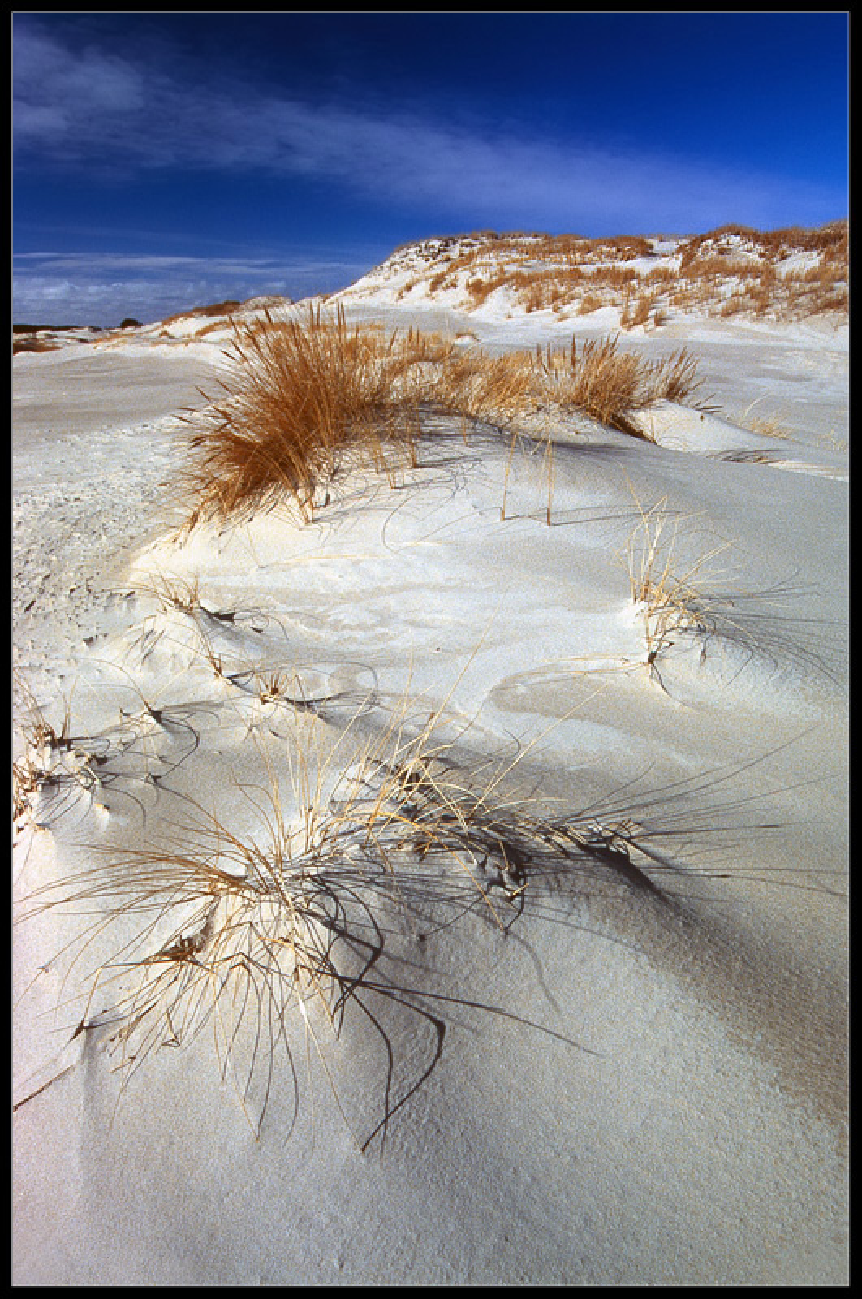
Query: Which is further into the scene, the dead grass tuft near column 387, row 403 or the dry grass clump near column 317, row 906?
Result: dead grass tuft
